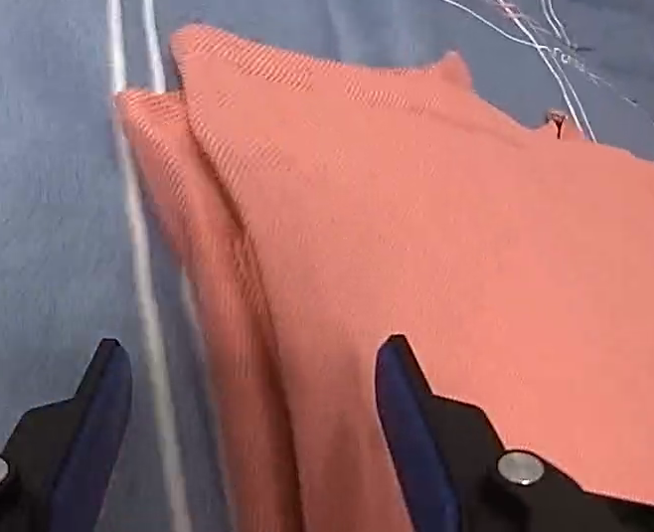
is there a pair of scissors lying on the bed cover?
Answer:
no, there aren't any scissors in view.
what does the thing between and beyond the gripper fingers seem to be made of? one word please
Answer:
fabric
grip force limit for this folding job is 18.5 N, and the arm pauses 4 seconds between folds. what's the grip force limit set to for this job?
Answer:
18.5 N
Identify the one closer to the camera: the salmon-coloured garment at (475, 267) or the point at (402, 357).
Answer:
point at (402, 357)
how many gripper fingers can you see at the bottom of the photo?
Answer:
there are two gripper fingers in view.
